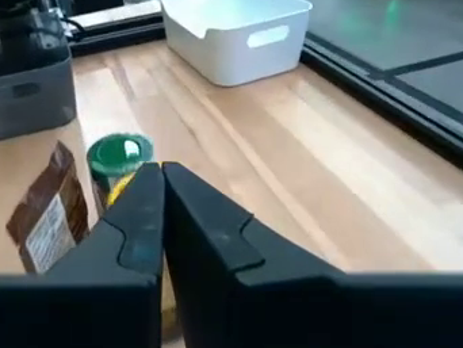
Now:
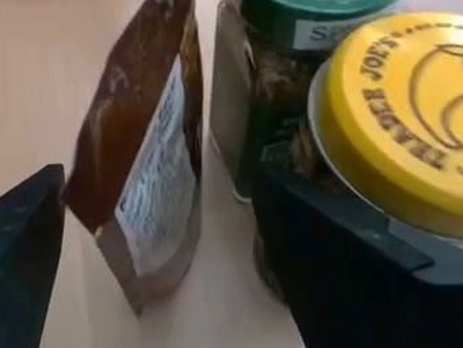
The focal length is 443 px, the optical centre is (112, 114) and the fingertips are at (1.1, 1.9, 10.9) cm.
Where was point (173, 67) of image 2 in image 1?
[55, 195]
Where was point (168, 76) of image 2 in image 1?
[52, 198]
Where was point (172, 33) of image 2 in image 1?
[54, 182]
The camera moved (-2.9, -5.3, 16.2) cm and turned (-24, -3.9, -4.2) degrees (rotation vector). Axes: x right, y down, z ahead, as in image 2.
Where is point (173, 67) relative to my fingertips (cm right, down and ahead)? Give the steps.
Same point in image 1: (55, 195)
Lens distortion: small
Corrected for the turn = (55, 195) rotated by (24, 3.9, 4.2) degrees = (86, 3)
Parallax in x = 86 − 173 = -87 px
Pixels from centre = 86 − 112 = -26 px
Depth = (focal length × move right − pixels from centre × move ahead) / parallax = (443 × (-2.9) − (-26) × 16.2) / (-87) = (-1284.7 − (-421.2)) / (-87) = -863.5 / (-87) = 9.9 cm
Right of the camera = (x − centre x) × depth / focal length = (173 − 112) × 9.9 / 443 = 1.4 cm
Down from the camera = (y − centre y) × depth / focal length = (67 − 114) × 9.9 / 443 = -1.1 cm
Offset = (right, down, depth) − fingertips = (1.4, -1.1, 9.9) − (1.1, 1.9, 10.9) = (0.3, -3.0, -1.0) cm
Would closing now pinch that exact spot? no
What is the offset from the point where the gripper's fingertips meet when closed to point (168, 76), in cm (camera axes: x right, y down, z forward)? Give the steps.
Same point in image 1: (52, 198)
Lens distortion: small
Corrected for the turn = (52, 198) rotated by (24, 3.9, 4.2) degrees = (83, 6)
Parallax in x = 83 − 168 = -85 px
Pixels from centre = 83 − 112 = -29 px
Depth = (focal length × move right − pixels from centre × move ahead) / parallax = (443 × (-2.9) − (-29) × 16.2) / (-85) = (-1284.7 − (-469.8)) / (-85) = -814.9 / (-85) = 9.6 cm
Right of the camera = (x − centre x) × depth / focal length = (168 − 112) × 9.6 / 443 = 1.2 cm
Down from the camera = (y − centre y) × depth / focal length = (76 − 114) × 9.6 / 443 = -0.8 cm
Offset = (right, down, depth) − fingertips = (1.2, -0.8, 9.6) − (1.1, 1.9, 10.9) = (0.1, -2.7, -1.3) cm
Would closing now pinch that exact spot? no
